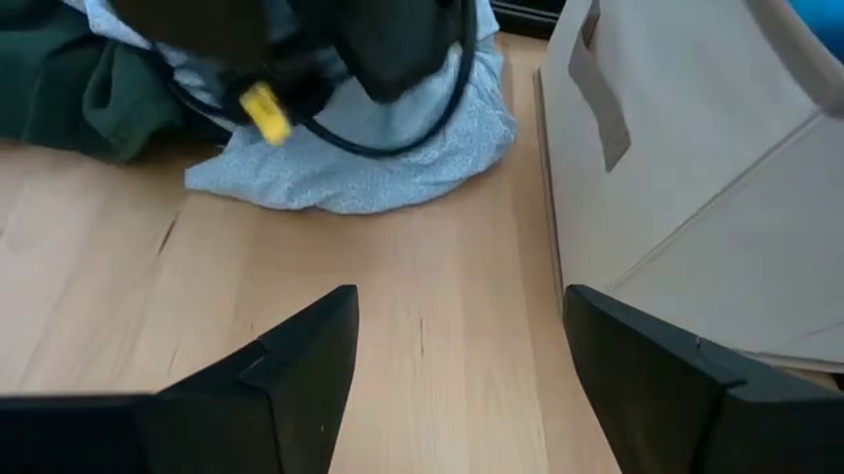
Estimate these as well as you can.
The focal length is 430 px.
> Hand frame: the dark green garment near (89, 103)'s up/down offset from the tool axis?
up by 4cm
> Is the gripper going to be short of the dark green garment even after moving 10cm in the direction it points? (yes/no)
yes
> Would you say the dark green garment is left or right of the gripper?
left
